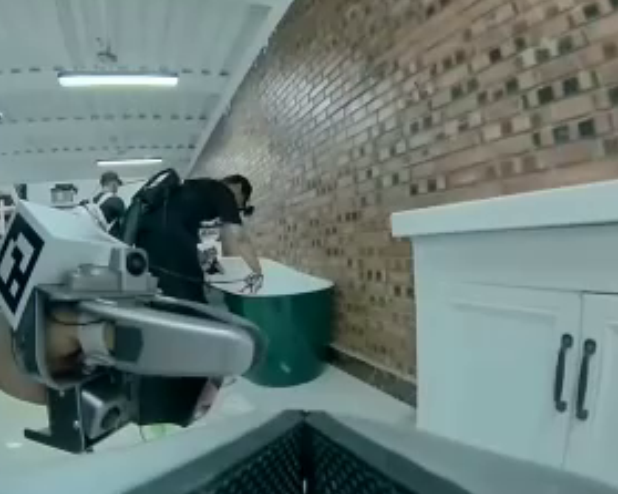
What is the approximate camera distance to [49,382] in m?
0.158

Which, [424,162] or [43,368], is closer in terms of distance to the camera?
[43,368]

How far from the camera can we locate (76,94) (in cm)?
357.0

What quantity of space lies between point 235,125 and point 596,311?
3.641 m

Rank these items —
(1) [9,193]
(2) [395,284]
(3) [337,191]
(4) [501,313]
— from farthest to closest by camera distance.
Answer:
(1) [9,193] > (3) [337,191] > (2) [395,284] > (4) [501,313]

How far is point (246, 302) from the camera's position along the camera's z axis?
5.721ft

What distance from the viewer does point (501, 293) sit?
51.8cm

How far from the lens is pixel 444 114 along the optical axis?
3.693 ft

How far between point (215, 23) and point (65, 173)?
159.86 inches

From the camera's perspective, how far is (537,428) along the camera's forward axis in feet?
1.482

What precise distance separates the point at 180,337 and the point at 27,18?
3.760 meters

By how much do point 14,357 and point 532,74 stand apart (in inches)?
47.52

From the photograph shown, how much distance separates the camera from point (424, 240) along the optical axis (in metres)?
0.671

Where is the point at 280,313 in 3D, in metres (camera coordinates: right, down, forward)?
(-0.151, 0.350, 1.736)

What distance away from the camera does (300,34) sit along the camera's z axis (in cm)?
204.0

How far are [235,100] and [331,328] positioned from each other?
2.713 metres

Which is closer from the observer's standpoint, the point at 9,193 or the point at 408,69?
the point at 408,69

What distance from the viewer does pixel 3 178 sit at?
446.2cm

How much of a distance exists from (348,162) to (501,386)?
136.9 cm

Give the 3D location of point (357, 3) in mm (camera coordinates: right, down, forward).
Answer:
(253, -1251, 1477)

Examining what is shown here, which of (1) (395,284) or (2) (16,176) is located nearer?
(1) (395,284)

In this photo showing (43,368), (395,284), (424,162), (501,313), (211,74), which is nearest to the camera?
(43,368)

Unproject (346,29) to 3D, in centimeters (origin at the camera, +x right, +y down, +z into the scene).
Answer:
(20.3, -115.9, 158.8)
